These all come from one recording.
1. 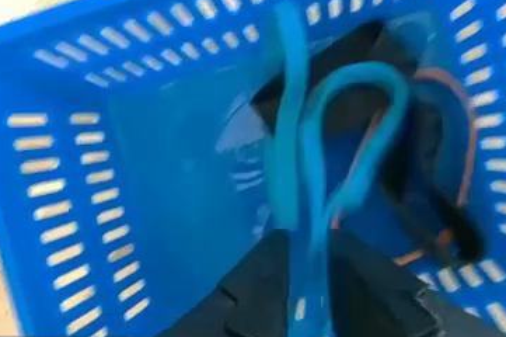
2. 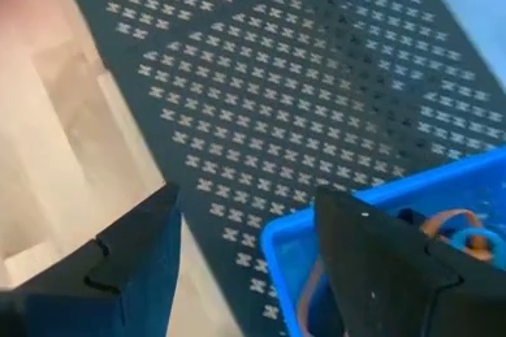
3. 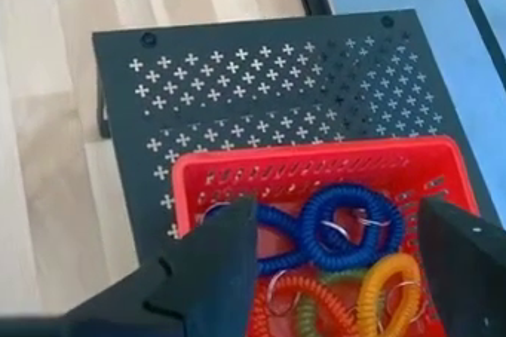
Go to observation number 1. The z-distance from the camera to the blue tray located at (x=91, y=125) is 16 cm.
